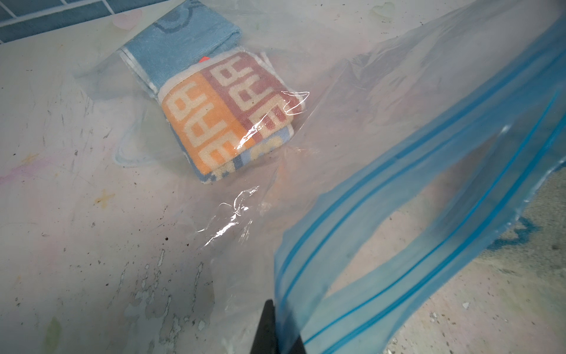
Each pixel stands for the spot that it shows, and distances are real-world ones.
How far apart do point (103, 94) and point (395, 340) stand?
0.44 metres

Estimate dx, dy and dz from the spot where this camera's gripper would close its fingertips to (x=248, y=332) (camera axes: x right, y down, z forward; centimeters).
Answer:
(-2.6, 7.1, 8.6)

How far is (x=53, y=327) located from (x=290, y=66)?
0.38 m

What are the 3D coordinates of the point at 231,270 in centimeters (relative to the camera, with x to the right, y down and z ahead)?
(-4.5, 7.6, 19.8)

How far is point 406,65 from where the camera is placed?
26.3 cm

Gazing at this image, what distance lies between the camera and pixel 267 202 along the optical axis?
21.6cm

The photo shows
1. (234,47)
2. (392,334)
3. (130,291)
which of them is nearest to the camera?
(392,334)

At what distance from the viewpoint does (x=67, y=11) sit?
336 mm

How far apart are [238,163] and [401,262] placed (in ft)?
0.60

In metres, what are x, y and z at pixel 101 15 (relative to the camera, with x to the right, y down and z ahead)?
(-0.310, -0.289, 0.351)

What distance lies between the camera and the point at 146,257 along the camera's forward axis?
208 mm

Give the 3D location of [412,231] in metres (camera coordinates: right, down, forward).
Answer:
(0.135, 0.039, 0.197)

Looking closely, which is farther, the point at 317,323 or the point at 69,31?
the point at 69,31

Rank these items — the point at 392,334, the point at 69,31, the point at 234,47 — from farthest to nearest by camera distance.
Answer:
1. the point at 69,31
2. the point at 234,47
3. the point at 392,334

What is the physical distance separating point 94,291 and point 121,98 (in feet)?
0.75

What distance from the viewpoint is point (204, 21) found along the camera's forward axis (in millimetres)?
262

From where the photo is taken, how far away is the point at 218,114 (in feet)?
0.61

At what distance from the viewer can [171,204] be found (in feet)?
0.73

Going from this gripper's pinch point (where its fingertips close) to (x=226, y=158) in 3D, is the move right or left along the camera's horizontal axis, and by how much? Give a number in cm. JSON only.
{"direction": "left", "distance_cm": 4.8}

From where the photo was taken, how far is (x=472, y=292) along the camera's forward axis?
18.0cm

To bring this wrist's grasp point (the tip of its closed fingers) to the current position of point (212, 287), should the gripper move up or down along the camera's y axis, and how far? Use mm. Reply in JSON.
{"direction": "down", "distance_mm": 39}

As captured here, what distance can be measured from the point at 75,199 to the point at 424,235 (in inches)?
15.21

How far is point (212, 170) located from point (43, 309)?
217 mm

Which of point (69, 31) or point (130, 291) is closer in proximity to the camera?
point (130, 291)

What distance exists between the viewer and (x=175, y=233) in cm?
21.3

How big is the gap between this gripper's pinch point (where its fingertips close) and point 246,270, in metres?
0.11

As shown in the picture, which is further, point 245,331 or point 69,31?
point 69,31
